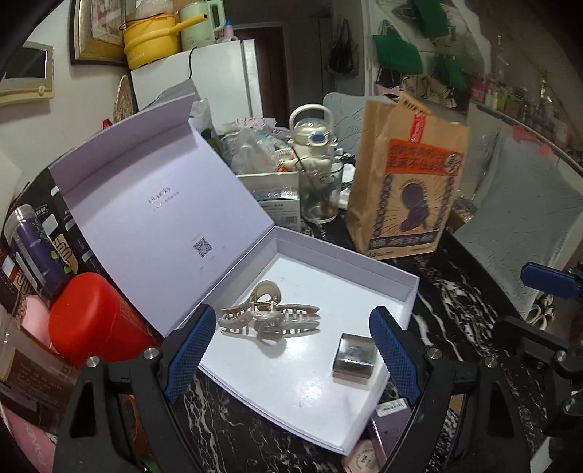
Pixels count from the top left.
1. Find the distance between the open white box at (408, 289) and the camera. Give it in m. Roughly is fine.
Its depth is about 0.27 m.
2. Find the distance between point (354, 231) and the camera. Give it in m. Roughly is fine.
Its depth is about 0.36 m.
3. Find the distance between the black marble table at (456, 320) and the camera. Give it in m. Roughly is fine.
Its depth is about 0.25 m.
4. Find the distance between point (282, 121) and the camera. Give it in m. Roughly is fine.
Its depth is about 3.39 m.
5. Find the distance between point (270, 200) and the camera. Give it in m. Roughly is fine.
Its depth is about 0.37 m.
